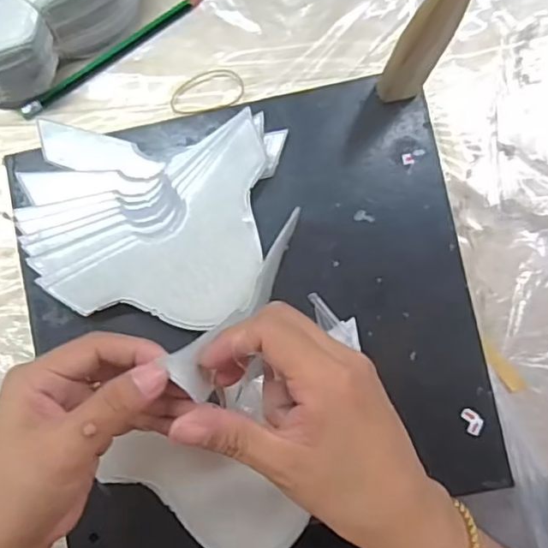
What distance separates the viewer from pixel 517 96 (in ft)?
1.54

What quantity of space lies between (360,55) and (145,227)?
0.21 meters

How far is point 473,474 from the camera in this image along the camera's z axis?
0.41m

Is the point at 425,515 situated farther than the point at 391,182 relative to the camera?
No

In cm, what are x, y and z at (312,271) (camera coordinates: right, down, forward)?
(2.5, 0.0, 42.3)

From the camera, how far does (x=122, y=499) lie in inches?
15.58

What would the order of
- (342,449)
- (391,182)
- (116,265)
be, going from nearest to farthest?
(342,449), (116,265), (391,182)

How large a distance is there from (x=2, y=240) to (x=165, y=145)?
0.14 meters

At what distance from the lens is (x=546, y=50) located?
0.47m

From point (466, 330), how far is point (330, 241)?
0.11m

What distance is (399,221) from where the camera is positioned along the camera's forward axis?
0.43 meters

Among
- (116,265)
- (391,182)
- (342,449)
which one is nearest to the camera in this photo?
(342,449)

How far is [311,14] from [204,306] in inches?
9.54

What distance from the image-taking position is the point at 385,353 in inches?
16.60

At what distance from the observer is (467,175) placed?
46.2cm

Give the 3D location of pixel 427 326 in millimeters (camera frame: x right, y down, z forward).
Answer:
(104, 38, 425)

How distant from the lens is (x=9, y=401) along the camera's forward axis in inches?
10.11

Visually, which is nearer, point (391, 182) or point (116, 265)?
point (116, 265)

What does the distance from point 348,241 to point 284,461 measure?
0.21 meters

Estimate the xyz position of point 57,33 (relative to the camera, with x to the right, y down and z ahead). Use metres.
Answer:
(-0.156, -0.171, 0.421)

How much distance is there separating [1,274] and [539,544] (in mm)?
440

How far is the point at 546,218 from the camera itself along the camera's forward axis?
45.8 cm

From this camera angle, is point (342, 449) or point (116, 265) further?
point (116, 265)
